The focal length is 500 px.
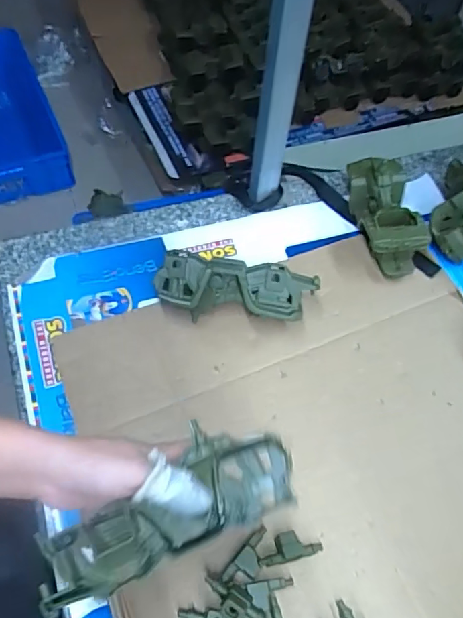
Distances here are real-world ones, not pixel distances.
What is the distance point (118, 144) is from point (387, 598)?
1763mm

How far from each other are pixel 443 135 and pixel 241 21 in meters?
0.856

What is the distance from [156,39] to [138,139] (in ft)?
1.049

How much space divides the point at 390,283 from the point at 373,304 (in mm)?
43

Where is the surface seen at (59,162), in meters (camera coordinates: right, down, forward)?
(-0.545, -0.461, 1.623)

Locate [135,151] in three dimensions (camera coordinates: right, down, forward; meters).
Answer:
(-0.344, -0.566, 1.842)

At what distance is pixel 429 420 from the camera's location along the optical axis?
1.828ft

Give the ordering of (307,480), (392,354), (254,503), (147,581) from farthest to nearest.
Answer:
(392,354) → (307,480) → (147,581) → (254,503)

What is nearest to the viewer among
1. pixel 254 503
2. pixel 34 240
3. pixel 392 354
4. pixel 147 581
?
pixel 254 503

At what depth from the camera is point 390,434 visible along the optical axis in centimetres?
54.8

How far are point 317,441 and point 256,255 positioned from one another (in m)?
0.267

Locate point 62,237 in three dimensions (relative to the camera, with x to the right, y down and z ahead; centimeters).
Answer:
(-22.7, -9.5, 68.2)

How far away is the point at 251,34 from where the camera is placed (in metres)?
1.590

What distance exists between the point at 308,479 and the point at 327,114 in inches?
54.60

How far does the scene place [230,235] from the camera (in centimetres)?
70.0

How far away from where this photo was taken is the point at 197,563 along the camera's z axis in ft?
1.516

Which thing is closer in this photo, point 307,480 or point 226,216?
point 307,480

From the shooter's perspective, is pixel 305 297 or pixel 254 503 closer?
pixel 254 503

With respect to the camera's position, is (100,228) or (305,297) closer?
(305,297)

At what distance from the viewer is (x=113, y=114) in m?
1.868

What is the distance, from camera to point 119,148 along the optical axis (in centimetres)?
187.5

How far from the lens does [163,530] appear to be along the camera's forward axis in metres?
0.343

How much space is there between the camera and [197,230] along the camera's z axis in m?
0.702
